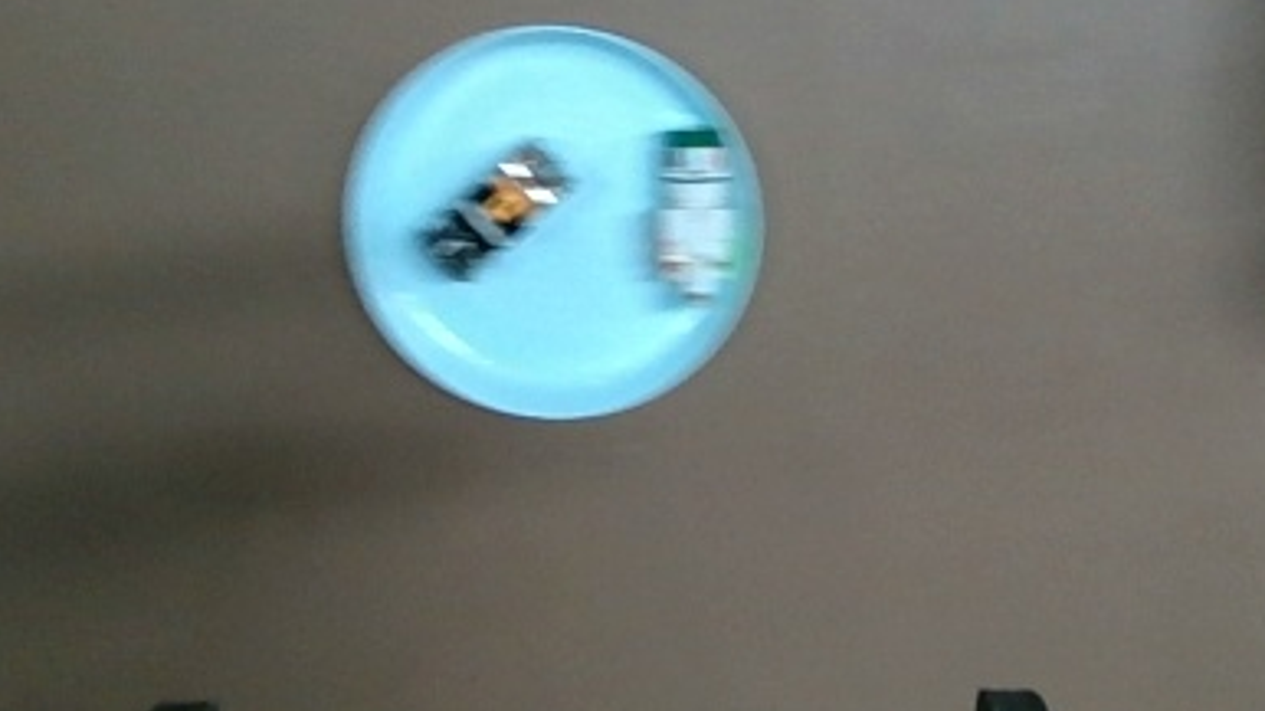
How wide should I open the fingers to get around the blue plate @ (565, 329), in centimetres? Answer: I'd put it at 19.4 centimetres.
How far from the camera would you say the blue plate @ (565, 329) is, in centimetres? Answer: That's 61.4 centimetres.
